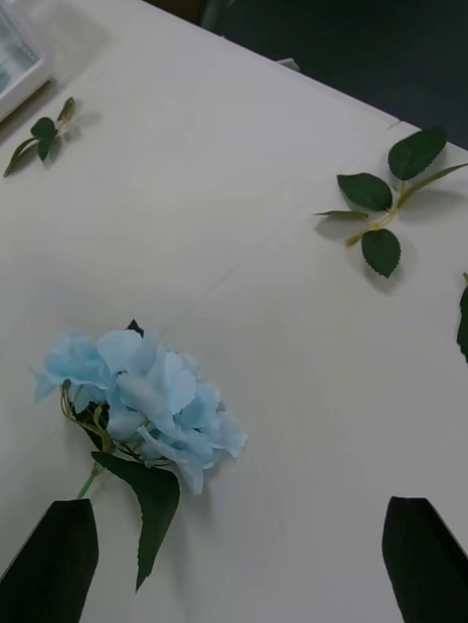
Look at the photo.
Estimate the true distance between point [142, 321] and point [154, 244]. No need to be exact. 0.09 m.
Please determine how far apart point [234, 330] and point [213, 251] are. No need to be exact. 0.09 m.
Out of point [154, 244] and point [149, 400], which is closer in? Point [149, 400].
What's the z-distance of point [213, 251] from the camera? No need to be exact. 0.38 m.
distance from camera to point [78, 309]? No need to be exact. 0.41 m.
